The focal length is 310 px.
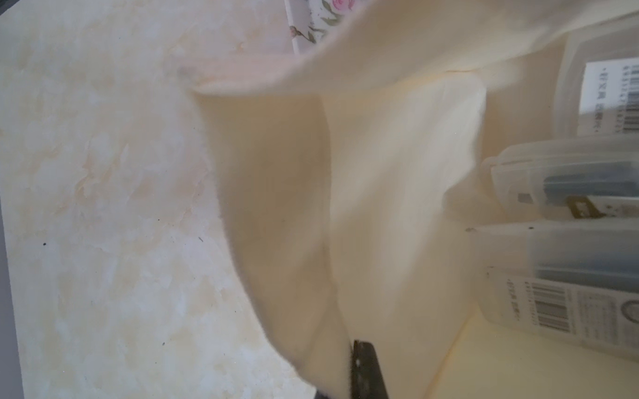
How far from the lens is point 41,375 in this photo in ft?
1.10

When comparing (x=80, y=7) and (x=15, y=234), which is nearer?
(x=80, y=7)

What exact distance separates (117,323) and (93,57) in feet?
0.74

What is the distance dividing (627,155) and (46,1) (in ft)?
1.54

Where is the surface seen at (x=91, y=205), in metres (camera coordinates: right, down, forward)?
(-0.204, 0.005, 0.302)

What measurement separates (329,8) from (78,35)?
0.26 metres

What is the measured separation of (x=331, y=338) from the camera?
0.09 meters

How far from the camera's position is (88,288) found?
1.000 ft

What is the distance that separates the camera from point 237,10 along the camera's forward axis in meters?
0.23

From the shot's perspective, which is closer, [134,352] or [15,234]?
[134,352]

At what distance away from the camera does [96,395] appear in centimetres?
30.1

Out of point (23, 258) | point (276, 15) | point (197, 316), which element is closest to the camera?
point (276, 15)

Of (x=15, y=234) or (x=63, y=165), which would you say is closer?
(x=63, y=165)

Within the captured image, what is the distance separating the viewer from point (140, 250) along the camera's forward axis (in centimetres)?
27.8

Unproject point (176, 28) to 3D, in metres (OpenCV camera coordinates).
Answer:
(-0.113, -0.128, 0.258)

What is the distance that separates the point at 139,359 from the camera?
0.915 ft

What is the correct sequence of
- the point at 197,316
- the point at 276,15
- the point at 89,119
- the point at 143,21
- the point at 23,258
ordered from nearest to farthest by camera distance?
the point at 276,15 → the point at 197,316 → the point at 143,21 → the point at 89,119 → the point at 23,258

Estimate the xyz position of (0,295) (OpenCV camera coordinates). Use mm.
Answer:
(-368, 104, 399)

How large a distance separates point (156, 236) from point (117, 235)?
1.77 inches

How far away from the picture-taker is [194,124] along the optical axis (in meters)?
0.25

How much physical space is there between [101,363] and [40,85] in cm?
25.9

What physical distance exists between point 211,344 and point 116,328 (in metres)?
0.10

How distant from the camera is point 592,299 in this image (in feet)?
0.36
